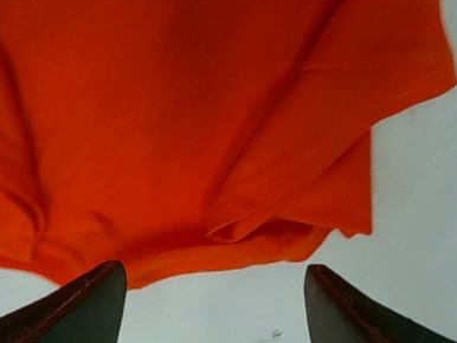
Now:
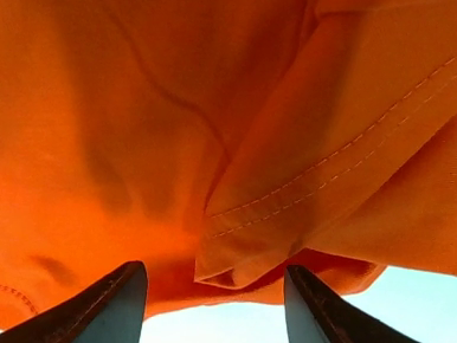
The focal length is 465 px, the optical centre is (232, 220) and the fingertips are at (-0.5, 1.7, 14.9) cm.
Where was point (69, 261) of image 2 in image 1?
[117, 218]
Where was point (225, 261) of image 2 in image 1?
[232, 215]
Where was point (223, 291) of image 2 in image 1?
[222, 243]
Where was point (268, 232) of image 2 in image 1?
[261, 194]
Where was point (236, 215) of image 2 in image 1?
[243, 183]
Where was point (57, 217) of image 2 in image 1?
[122, 179]
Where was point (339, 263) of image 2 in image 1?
[293, 228]
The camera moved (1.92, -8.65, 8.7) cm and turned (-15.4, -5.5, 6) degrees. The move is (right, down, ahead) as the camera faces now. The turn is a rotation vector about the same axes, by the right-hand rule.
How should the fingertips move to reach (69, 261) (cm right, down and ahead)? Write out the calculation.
In image 1: (117, 218)
Lens distortion: small
With the camera's turn undone = (117, 218) rotated by (15.4, 5.5, -6) degrees = (154, 101)
Disparity in y = 101 - 261 = -160 px
Pixels from centre = 101 - 220 = -119 px
Depth = (focal length * move down - pixels from centre * move ahead) / disparity = (465 * (-8.65) - (-119) * 8.7) / (-160) = (-4022.25 - (-1035.3)) / (-160) = -2986.95 / (-160) = 18.7 cm
Right of the camera = (x - centre x) * depth / focal length = (69 - 232) * 18.7 / 465 = -6.6 cm
Down from the camera = (y - centre y) * depth / focal length = (261 - 220) * 18.7 / 465 = 1.6 cm
Offset = (right, down, depth) - fingertips = (-6.6, 1.6, 18.7) - (-0.5, 1.7, 14.9) = (-6.1, -0.1, 3.8) cm
Would closing now pinch that exact spot? no
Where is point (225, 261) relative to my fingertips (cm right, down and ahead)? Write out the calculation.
In image 1: (232, 215)
Lens distortion: small
With the camera's turn undone = (232, 215) rotated by (15.4, 5.5, -6) degrees = (271, 84)
Disparity in y = 84 - 261 = -177 px
Pixels from centre = 84 - 220 = -136 px
Depth = (focal length * move down - pixels from centre * move ahead) / disparity = (465 * (-8.65) - (-136) * 8.7) / (-177) = (-4022.25 - (-1183.2)) / (-177) = -2839.05 / (-177) = 16.0 cm
Right of the camera = (x - centre x) * depth / focal length = (225 - 232) * 16.0 / 465 = -0.2 cm
Down from the camera = (y - centre y) * depth / focal length = (261 - 220) * 16.0 / 465 = 1.4 cm
Offset = (right, down, depth) - fingertips = (-0.2, 1.4, 16.0) - (-0.5, 1.7, 14.9) = (0.3, -0.3, 1.1) cm
Would closing now pinch that exact spot? maybe
